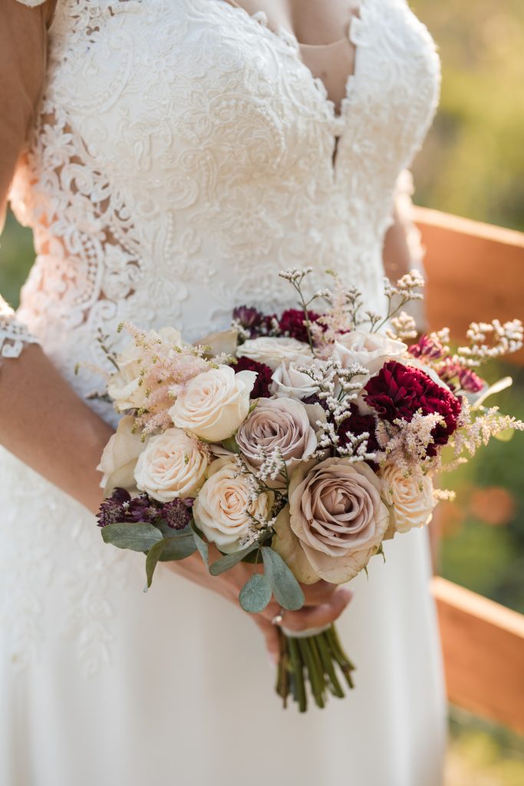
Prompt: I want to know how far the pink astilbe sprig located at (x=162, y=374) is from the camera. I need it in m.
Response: 0.769 metres

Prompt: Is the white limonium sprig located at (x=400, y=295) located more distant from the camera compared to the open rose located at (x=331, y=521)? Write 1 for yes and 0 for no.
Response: 1

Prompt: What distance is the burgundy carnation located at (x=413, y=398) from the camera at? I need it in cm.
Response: 73.3 centimetres

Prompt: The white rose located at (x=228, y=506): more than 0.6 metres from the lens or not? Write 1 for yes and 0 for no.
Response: 1

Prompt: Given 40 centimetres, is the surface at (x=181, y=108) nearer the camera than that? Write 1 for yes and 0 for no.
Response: 0

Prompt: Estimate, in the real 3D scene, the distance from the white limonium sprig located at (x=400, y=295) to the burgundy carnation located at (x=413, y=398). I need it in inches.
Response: 5.8 inches

